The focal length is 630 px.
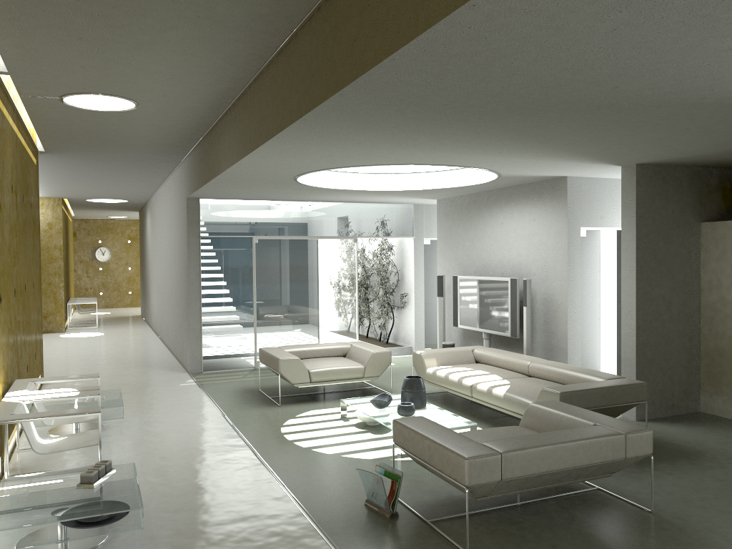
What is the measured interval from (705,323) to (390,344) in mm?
6025

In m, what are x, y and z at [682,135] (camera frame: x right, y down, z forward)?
(2.53, -1.11, 5.07)

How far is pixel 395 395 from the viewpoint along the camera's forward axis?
23.4 ft

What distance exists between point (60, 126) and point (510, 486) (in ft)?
20.7

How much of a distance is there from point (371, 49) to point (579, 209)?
514 centimetres

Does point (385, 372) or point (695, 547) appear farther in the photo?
point (385, 372)

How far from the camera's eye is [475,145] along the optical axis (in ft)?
17.8

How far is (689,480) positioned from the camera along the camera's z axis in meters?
4.90

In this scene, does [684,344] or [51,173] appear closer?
[684,344]

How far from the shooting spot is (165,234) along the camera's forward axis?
12.7 metres

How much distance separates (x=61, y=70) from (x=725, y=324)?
6.86 metres

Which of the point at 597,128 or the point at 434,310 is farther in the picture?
the point at 434,310

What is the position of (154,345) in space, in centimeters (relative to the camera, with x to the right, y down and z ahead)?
(-435, 146, 1300)

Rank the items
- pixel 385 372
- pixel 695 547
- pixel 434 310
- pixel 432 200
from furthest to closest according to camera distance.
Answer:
pixel 434 310 → pixel 432 200 → pixel 385 372 → pixel 695 547

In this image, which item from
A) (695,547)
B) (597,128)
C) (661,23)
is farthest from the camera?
(597,128)

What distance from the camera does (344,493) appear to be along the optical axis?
4.71 meters

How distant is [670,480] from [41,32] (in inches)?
221

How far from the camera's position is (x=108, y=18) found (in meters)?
4.07

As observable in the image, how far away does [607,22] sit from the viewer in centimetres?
259

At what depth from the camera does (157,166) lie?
34.3 ft

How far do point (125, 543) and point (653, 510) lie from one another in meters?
3.49

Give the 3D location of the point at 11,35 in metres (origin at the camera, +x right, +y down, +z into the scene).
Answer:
(-2.43, -1.64, 4.34)

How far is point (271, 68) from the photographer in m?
4.95
